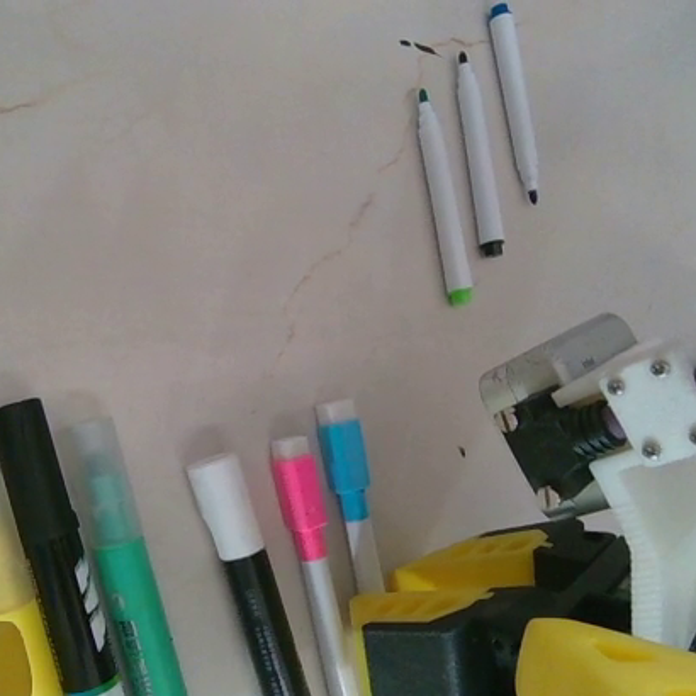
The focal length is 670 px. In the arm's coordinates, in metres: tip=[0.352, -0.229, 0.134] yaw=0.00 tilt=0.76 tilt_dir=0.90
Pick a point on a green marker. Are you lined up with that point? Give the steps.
Green marker: at (134, 630)
Going straight down, the gripper lands at: (84, 578)
Gap right in the picture ≈ 0.015 m
Gap up in the picture ≈ -0.016 m
Picture right, in the arm's axes = (cos(yaw), sin(yaw)) = (cos(0.00), sin(0.00)) = (1.000, 0.000)
Picture up, in the arm's axes = (-sin(yaw), cos(yaw)) = (0.000, 1.000)
Move = gap right × picture right + gap up × picture up = 0.015 × (1.000, 0.000) + (-0.016) × (0.000, 1.000) = (0.015, -0.016) m
Goal = tip + move = (0.352, -0.229) + (0.015, -0.016) = (0.367, -0.245) m
Distance to move = √(0.015² + (-0.016)²) = 0.022 m
Lined up (within 0.02 m)? 0.022 ≥ 0.02, so no
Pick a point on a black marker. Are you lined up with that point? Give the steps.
Black marker: at (50, 528)
Going straight down, the gripper lands at: (84, 578)
Gap right in the picture ≈ -0.009 m
Gap up in the picture ≈ 0.013 m
Picture right, in the arm's axes = (cos(yaw), sin(yaw)) = (cos(0.00), sin(0.00)) = (1.000, 0.000)
Picture up, in the arm's axes = (-sin(yaw), cos(yaw)) = (0.000, 1.000)
Move = gap right × picture right + gap up × picture up = -0.009 × (1.000, 0.000) + 0.013 × (0.000, 1.000) = (-0.009, 0.013) m
Goal = tip + move = (0.352, -0.229) + (-0.009, 0.013) = (0.343, -0.216) m
Distance to move = √((-0.009)² + 0.013²) = 0.016 m
Lined up (within 0.02 m)? 0.016 < 0.02, so yes
